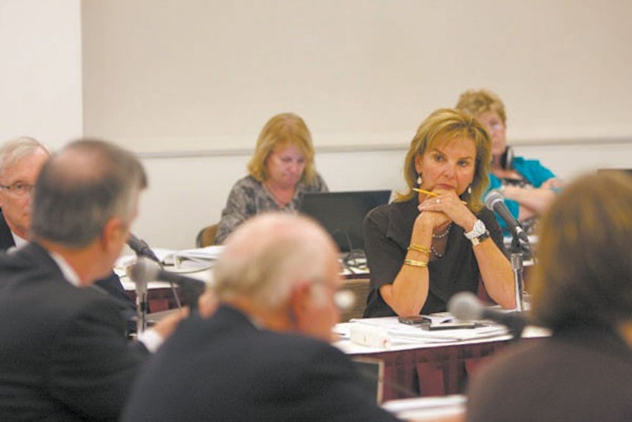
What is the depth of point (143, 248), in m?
6.426
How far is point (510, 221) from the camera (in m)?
6.648
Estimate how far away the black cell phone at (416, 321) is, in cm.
668.4
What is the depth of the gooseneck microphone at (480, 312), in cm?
409.0
